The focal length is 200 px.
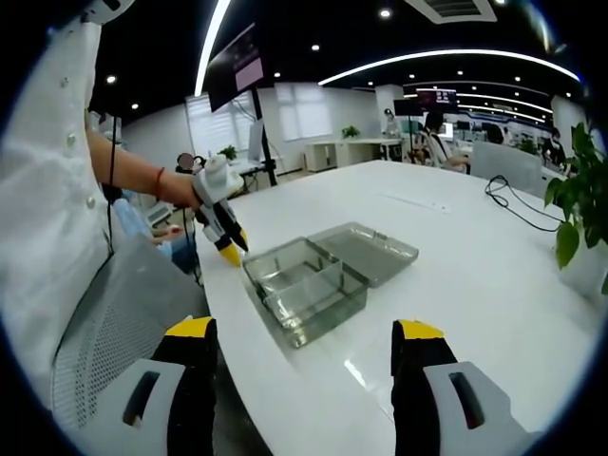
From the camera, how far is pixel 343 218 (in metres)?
0.50

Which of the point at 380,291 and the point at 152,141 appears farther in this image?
the point at 152,141

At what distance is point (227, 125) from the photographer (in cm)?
428.8

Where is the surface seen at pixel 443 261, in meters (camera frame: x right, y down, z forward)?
(0.239, 0.050, 0.285)

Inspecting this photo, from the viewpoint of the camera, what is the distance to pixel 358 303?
0.23 meters

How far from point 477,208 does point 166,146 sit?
18.151ft

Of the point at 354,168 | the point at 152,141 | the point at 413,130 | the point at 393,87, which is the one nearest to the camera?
the point at 354,168

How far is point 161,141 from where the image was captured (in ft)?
12.01

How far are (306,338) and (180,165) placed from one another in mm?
3534

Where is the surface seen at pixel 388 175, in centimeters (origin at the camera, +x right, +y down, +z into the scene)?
(38.8, -26.7, 85.3)

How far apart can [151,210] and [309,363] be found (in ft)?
9.50

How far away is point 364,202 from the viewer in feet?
1.90

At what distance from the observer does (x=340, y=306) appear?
0.21 meters

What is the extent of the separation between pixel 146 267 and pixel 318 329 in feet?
0.83

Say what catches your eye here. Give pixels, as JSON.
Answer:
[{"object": "dark cable", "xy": [503, 202]}, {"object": "green plant", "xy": [579, 203]}]

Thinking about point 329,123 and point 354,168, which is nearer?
point 354,168

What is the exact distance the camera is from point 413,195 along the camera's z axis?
0.58m

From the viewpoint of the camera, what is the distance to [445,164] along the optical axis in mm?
1497
